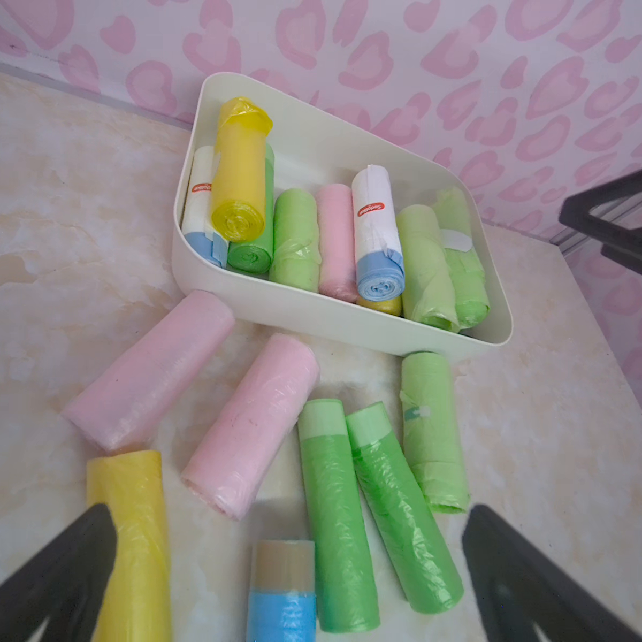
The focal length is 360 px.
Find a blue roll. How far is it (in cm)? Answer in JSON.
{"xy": [380, 266], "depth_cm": 33.2}
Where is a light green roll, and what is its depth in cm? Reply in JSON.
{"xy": [412, 538], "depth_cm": 27.6}
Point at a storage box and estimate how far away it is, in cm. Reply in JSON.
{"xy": [323, 150], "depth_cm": 45.7}
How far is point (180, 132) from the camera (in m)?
0.42
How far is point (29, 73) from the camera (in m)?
0.39
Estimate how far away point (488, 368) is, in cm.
45.4
